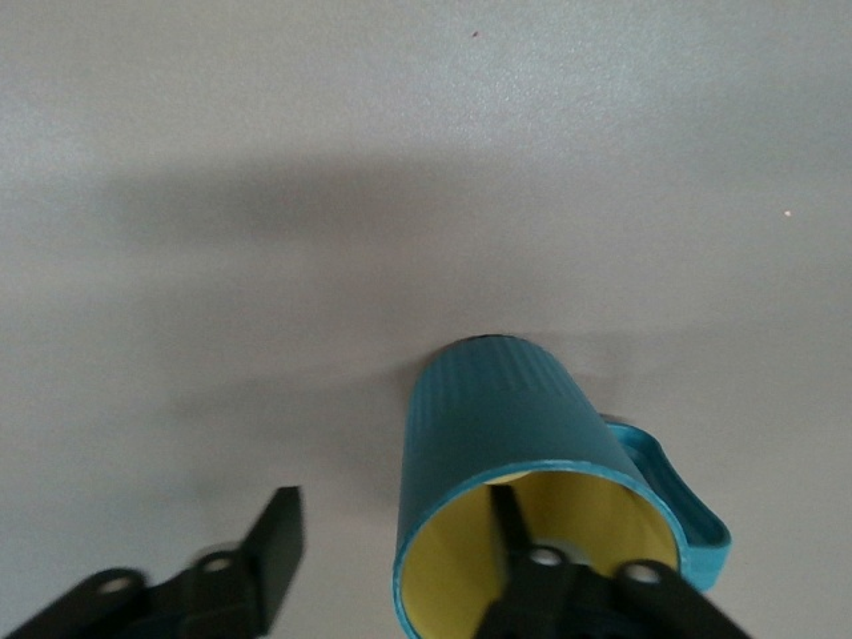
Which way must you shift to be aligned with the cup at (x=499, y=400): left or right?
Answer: right
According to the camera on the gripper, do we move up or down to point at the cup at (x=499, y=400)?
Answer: up
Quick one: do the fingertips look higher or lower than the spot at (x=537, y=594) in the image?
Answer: higher
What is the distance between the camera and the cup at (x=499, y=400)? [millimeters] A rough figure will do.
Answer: 157
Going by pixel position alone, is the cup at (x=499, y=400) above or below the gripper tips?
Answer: above
